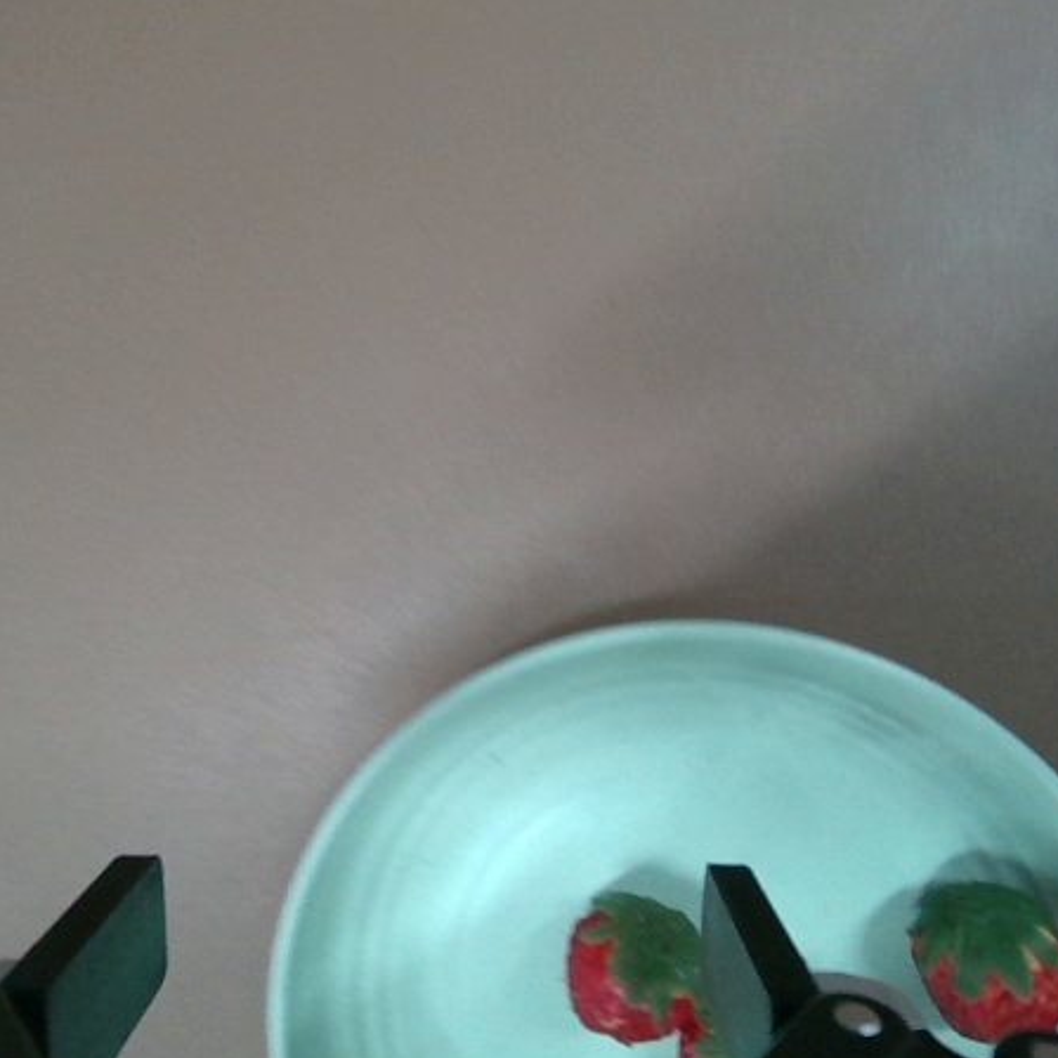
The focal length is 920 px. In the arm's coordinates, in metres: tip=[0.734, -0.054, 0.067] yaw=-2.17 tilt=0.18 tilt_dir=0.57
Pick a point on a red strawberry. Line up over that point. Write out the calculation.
Red strawberry: at (993, 959)
Going straight down, the gripper lands at: (491, 819)
Offset right in the image ≈ 0.106 m
Offset up in the image ≈ -0.021 m
Image right, in the arm's axes = (cos(yaw), sin(yaw)) = (cos(-2.17), sin(-2.17)) = (-0.564, -0.826)
Image up, in the arm's axes = (-sin(yaw), cos(yaw)) = (0.826, -0.564)
Move = offset right × image right + offset up × image up = 0.106 × (-0.564, -0.826) + (-0.021) × (0.826, -0.564) = (-0.077, -0.076) m
Target = tip + move = (0.734, -0.054) + (-0.077, -0.076) = (0.657, -0.130) m
Distance to move = √((-0.077)² + (-0.076)²) = 0.108 m
Lined up before the move (within 0.02 m)? 0.108 ≥ 0.02, so no
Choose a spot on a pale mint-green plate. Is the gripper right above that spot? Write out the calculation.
Pale mint-green plate: at (645, 754)
Going straight down, the gripper lands at: (491, 819)
Offset right in the image ≈ 0.037 m
Offset up in the image ≈ 0.017 m
Image right, in the arm's axes = (cos(yaw), sin(yaw)) = (cos(-2.17), sin(-2.17)) = (-0.564, -0.826)
Image up, in the arm's axes = (-sin(yaw), cos(yaw)) = (0.826, -0.564)
Move = offset right × image right + offset up × image up = 0.037 × (-0.564, -0.826) + 0.017 × (0.826, -0.564) = (-0.007, -0.040) m
Target = tip + move = (0.734, -0.054) + (-0.007, -0.040) = (0.727, -0.094) m
Distance to move = √((-0.007)² + (-0.040)²) = 0.041 m
Lined up (within 0.02 m)? 0.041 ≥ 0.02, so no
